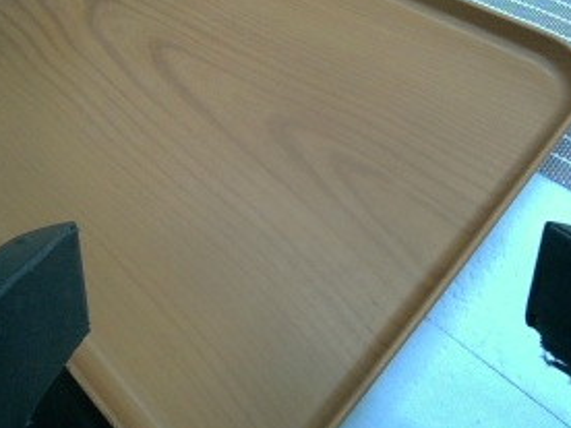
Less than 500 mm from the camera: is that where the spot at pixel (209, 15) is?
Yep.
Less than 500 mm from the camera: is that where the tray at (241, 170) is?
Yep.
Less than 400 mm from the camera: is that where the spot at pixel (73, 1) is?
Yep.
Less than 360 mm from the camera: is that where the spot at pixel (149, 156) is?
Yep.
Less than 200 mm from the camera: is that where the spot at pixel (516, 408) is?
Yep.
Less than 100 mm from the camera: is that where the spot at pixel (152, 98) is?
Nope.
